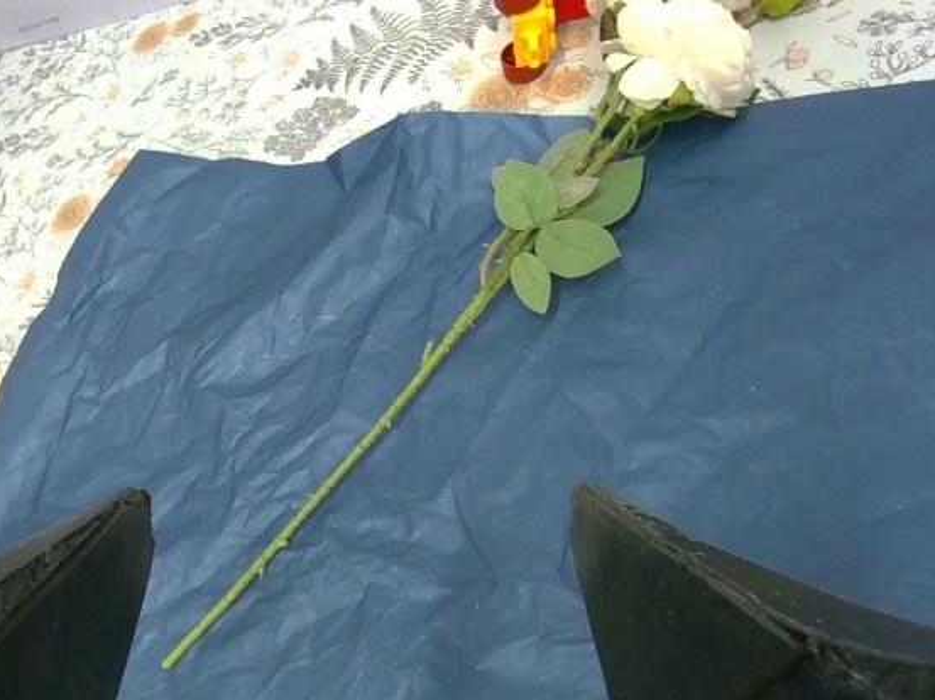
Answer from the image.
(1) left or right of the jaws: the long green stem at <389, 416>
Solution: right
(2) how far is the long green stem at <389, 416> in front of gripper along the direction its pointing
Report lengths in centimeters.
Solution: 15.5 cm
